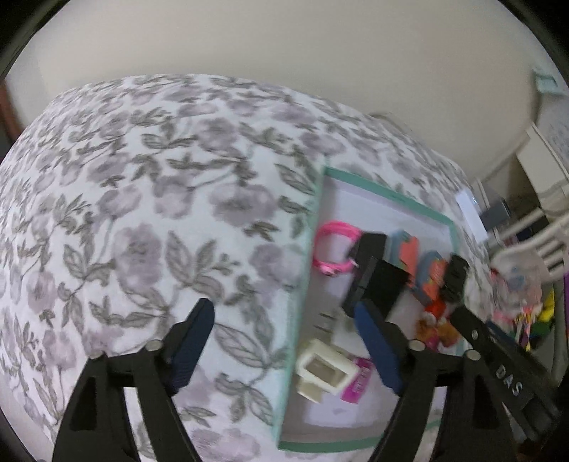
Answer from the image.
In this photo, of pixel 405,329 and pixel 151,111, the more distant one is pixel 151,111.
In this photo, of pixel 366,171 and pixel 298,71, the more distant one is pixel 298,71.
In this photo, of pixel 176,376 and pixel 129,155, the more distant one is pixel 129,155.
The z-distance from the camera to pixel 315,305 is 204mm.
